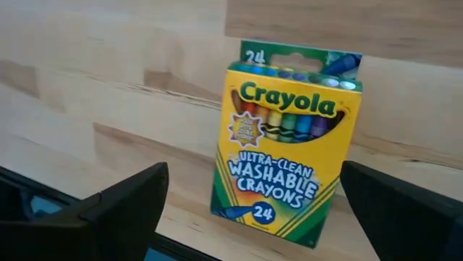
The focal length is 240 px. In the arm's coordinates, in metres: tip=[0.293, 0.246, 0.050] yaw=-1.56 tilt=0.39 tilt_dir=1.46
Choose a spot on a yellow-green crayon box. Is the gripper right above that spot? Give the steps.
Yellow-green crayon box: pixel (290, 107)
Where the gripper would land: (274, 149)
Offset right in the picture: about 0.007 m
Offset up in the picture: about 0.025 m
Picture right, in the arm's axes = (cos(yaw), sin(yaw)) = (cos(-1.56), sin(-1.56)) = (0.011, -1.000)
Picture up, in the arm's axes = (-sin(yaw), cos(yaw)) = (1.000, 0.011)
Move = offset right * picture right + offset up * picture up = 0.007 * (0.011, -1.000) + 0.025 * (1.000, 0.011) = (0.025, -0.007) m
New position = tip + move = (0.293, 0.246) + (0.025, -0.007) = (0.318, 0.239) m
Distance to move = sqrt(0.025^2 + (-0.007)^2) = 0.026 m
Lined up (within 0.02 m)? 0.026 >= 0.02, so no
